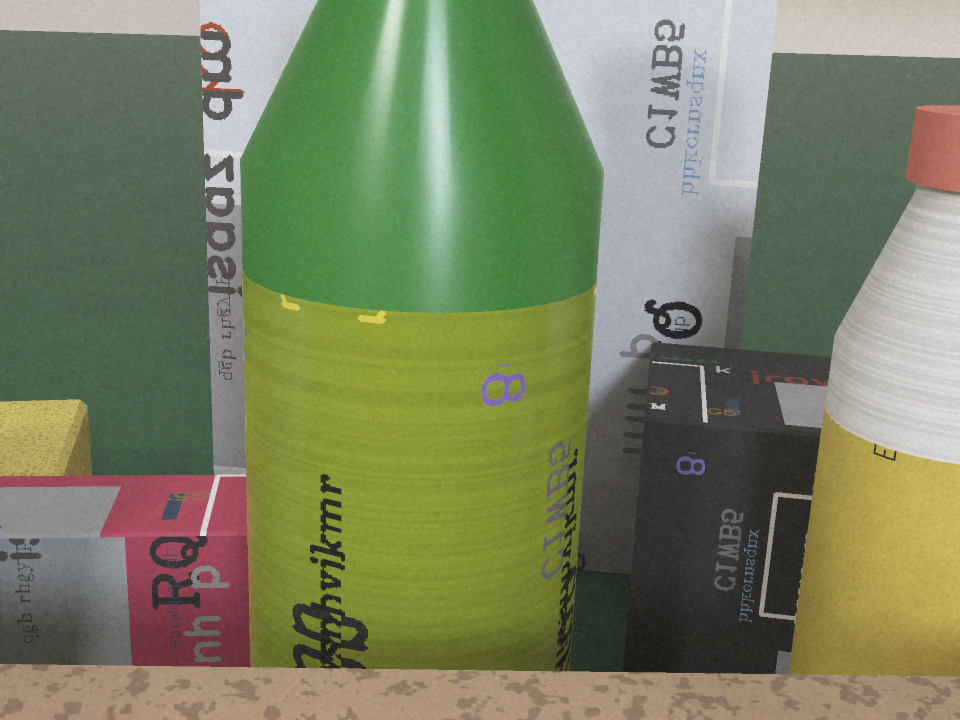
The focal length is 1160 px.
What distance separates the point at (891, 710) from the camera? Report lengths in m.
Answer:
0.154 meters
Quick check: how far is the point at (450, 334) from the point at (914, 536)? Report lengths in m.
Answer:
0.096 meters
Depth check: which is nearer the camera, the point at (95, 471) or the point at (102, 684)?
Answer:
the point at (102, 684)
